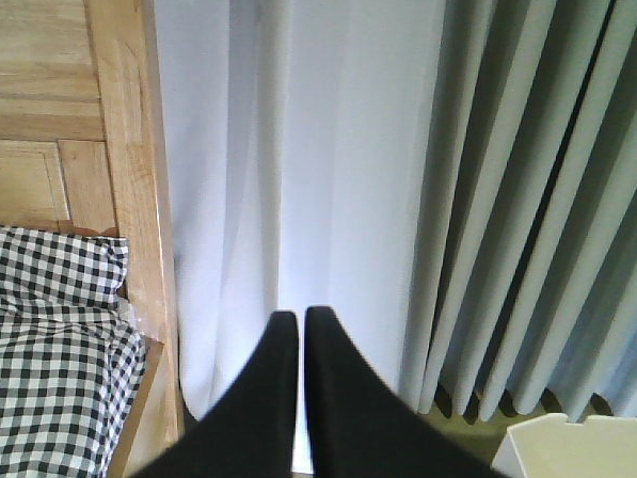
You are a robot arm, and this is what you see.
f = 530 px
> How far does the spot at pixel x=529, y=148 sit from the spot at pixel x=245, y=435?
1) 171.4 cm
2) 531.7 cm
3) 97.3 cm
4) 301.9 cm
3
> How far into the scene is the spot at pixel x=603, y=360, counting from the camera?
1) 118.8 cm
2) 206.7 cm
1
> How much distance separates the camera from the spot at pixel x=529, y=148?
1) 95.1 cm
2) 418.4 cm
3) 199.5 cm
1
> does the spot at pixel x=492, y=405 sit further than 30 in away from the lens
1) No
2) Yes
2
